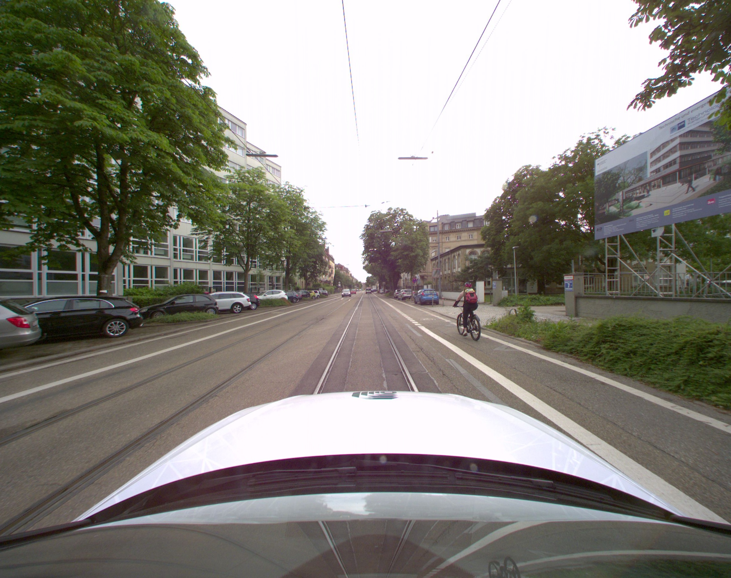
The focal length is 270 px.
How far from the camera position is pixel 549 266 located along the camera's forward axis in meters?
27.1

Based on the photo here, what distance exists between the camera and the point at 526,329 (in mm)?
8787

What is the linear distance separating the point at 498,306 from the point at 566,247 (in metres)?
7.86

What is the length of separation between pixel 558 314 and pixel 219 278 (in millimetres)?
39665

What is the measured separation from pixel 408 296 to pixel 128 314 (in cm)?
2954

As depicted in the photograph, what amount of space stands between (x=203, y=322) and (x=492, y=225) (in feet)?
108

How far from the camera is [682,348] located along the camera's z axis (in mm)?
4418

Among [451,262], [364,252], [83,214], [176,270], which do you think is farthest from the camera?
[364,252]

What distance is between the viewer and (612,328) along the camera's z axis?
19.0ft

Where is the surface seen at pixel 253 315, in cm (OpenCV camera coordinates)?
(-740, 176, 1733)

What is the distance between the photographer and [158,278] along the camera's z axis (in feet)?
97.6

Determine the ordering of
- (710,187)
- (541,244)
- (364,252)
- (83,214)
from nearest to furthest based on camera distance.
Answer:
(710,187)
(83,214)
(541,244)
(364,252)

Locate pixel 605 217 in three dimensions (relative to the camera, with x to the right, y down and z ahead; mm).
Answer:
(9866, -2880, 11475)

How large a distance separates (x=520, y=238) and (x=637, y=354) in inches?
1024

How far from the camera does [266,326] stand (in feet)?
37.7

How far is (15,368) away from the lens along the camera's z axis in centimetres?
602

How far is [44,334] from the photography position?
724cm

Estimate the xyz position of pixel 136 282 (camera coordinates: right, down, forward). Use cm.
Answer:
(-2626, -51, 3065)

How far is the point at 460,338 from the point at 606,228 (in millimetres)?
8832

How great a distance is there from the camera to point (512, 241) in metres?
27.6

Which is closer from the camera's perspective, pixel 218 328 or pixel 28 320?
pixel 28 320

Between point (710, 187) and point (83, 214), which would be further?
point (83, 214)

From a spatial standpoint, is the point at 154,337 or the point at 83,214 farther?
the point at 83,214
